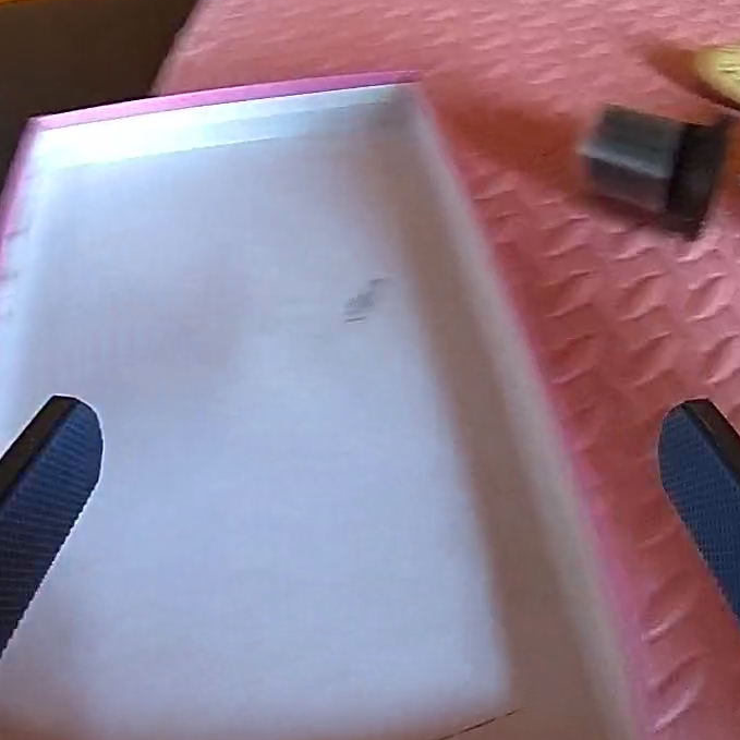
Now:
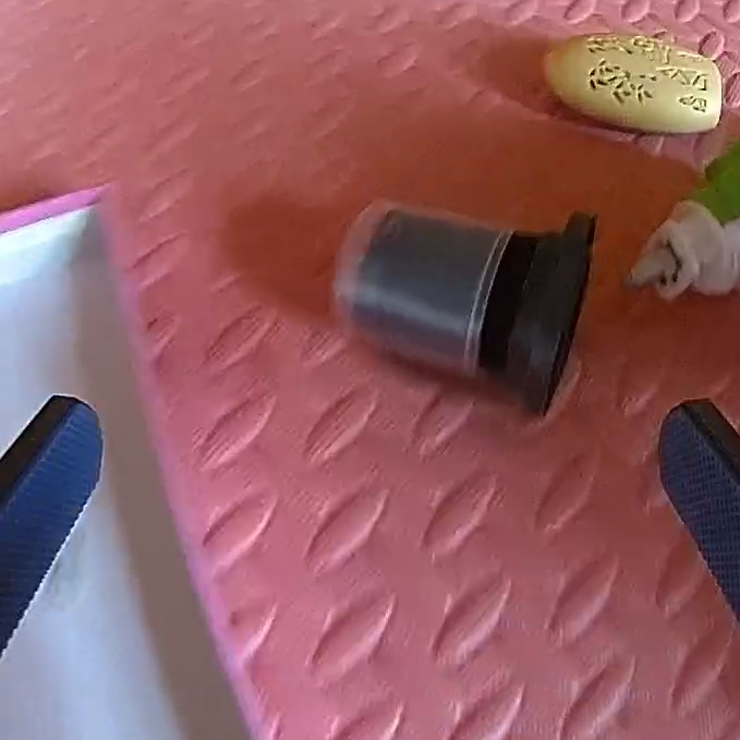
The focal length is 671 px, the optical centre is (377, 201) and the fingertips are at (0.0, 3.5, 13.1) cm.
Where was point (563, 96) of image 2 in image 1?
[705, 79]
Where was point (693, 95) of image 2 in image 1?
out of view
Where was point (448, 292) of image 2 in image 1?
[647, 150]
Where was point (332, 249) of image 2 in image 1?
[555, 142]
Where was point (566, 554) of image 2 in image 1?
[711, 332]
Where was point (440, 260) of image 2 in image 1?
[642, 134]
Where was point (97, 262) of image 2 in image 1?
[400, 123]
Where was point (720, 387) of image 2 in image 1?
out of view
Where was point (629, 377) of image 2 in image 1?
out of view
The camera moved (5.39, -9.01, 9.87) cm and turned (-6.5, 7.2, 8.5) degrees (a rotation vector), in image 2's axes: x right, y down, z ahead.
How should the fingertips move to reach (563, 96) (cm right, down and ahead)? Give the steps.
Same point in image 1: (705, 79)
Lens distortion: too large to triangulate
Depth: about 25.5 cm
Right of the camera: about 7.4 cm
Down from the camera: about -4.1 cm
From the fingertips = (right, down, depth) - fingertips = (7.4, -4.1, 25.5) - (0.0, 3.5, 13.1) = (7.4, -7.6, 12.4) cm
Between the fingers? no
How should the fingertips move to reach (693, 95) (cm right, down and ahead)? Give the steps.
Same point in image 1: out of view, so can't triangulate
Depth: about 24.2 cm
Right of the camera: about 12.5 cm
Down from the camera: about -4.2 cm
From the fingertips = (right, down, depth) - fingertips = (12.5, -4.2, 24.2) - (0.0, 3.5, 13.1) = (12.5, -7.7, 11.1) cm
Between the fingers? no
